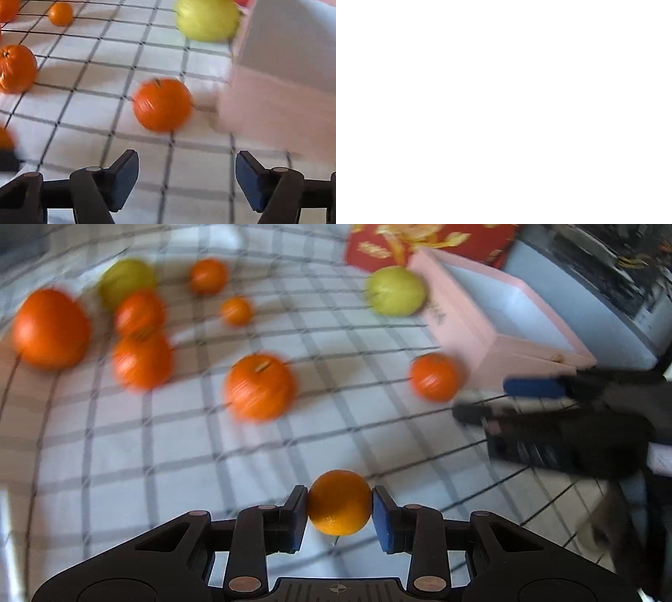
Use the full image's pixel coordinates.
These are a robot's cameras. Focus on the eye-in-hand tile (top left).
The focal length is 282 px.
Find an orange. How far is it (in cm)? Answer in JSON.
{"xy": [163, 104], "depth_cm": 19.8}
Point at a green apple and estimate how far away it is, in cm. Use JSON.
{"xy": [207, 14], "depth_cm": 27.0}
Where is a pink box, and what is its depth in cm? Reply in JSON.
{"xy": [330, 122], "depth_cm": 17.9}
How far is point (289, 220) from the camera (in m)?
0.06
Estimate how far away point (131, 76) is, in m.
0.26
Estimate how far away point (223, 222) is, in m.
0.17
